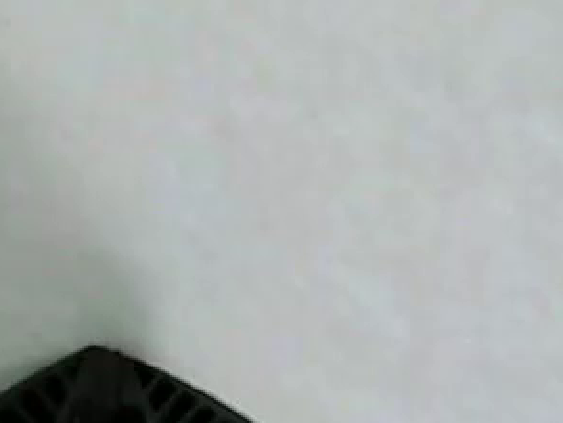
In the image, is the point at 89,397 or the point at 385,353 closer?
the point at 89,397

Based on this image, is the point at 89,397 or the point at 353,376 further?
the point at 353,376

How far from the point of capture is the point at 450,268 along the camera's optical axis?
0.150 meters

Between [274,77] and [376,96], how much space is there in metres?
0.016

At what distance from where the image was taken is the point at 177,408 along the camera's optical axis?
114 millimetres

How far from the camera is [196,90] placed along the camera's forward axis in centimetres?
12.6

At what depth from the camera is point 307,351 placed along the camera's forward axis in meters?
0.149

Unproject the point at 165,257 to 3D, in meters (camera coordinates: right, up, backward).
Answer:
(-0.018, -0.007, -0.135)

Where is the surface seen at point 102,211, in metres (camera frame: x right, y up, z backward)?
(-0.027, 0.000, -0.130)

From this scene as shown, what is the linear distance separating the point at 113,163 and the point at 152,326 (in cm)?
2.8

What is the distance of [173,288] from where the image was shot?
5.41 inches

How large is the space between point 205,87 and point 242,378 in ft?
0.167

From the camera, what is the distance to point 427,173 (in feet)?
0.467

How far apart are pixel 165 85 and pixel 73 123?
1.4cm

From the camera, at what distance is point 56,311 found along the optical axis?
134mm

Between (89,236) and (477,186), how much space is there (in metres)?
0.063

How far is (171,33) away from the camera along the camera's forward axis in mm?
122

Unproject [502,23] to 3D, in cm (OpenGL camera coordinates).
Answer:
(3.3, 2.8, -13.7)

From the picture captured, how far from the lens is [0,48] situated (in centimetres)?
11.7
